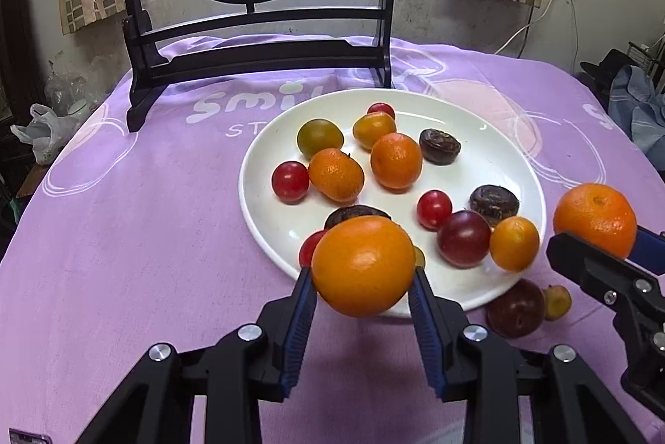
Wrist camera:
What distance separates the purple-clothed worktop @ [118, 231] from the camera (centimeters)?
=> 20.9 cm
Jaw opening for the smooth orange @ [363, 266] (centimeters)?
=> 3.8 cm
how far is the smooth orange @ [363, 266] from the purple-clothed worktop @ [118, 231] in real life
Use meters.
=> 0.245 m
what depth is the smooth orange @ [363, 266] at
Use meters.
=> 0.099 m
